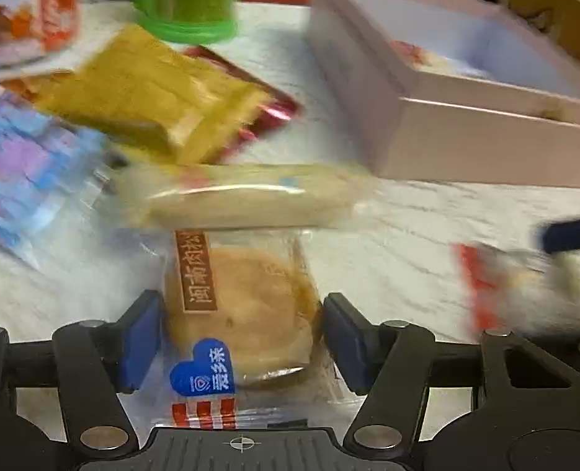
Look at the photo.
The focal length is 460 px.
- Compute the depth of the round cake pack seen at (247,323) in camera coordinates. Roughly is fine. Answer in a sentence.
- The round cake pack seen at (247,323) sits 14 cm from the camera.
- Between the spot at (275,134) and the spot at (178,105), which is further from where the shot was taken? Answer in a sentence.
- Of the spot at (178,105) and the spot at (275,134), the one farther from the camera is the spot at (275,134).
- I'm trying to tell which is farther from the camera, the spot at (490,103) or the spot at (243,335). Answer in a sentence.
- Ranking the spot at (490,103) and the spot at (243,335) by depth, the farther comes out as the spot at (490,103).
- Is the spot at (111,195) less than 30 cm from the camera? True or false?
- True.
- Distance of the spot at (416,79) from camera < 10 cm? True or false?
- False.
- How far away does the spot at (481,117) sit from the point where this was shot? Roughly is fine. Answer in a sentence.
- In camera coordinates, the spot at (481,117) has a depth of 24 cm.
